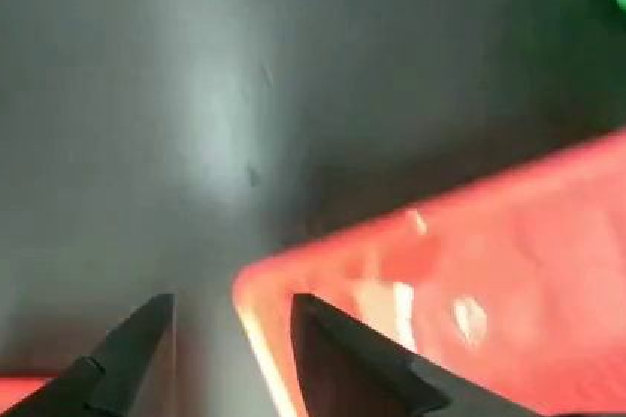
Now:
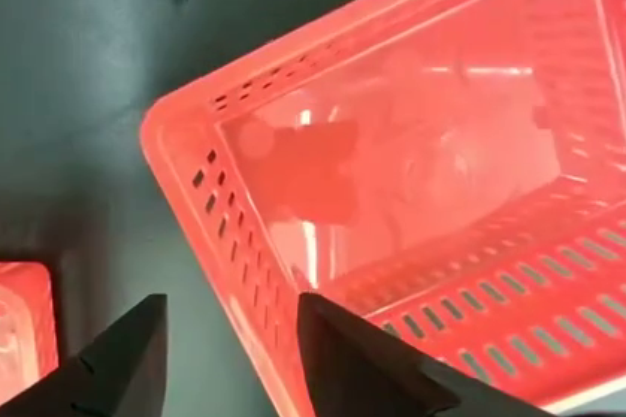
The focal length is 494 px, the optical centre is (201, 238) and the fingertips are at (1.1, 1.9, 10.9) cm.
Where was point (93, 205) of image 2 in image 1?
[193, 347]
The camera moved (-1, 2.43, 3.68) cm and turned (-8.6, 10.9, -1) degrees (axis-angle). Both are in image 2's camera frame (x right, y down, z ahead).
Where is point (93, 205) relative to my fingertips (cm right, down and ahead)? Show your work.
Same point in image 1: (193, 347)
Lens distortion: small
Without the rotation = (193, 347) rotated by (8.6, -10.9, 1) degrees = (97, 271)
Shift in y = 271 - 205 = 66 px
Pixels from centre = 271 - 238 = 33 px
Depth = (focal length * move down - pixels from centre * move ahead) / shift = (494 * 2.43 - 33 * 3.68) / 66 = (1200.42 - 121.44) / 66 = 1078.98 / 66 = 16.3 cm
Right of the camera = (x - centre x) * depth / focal length = (93 - 201) * 16.3 / 494 = -3.6 cm
Down from the camera = (y - centre y) * depth / focal length = (205 - 238) * 16.3 / 494 = -1.1 cm
From the fingertips = (right, down, depth) - fingertips = (-3.6, -1.1, 16.3) - (1.1, 1.9, 10.9) = (-4.7, -3.0, 5.4) cm
Would the fingertips close on that exact spot? no
